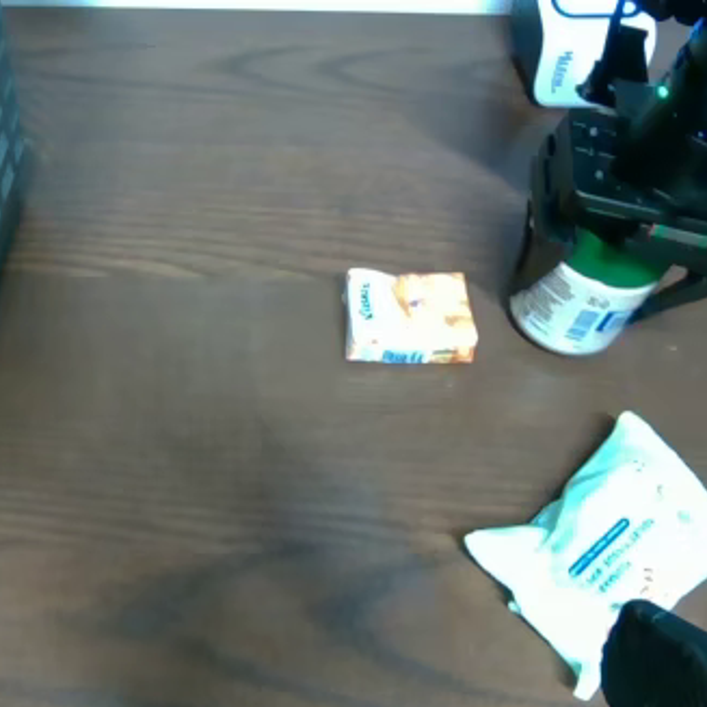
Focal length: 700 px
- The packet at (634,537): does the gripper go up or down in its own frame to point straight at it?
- down
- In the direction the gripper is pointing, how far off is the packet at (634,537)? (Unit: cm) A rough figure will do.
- approx. 19 cm
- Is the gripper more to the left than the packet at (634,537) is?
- yes
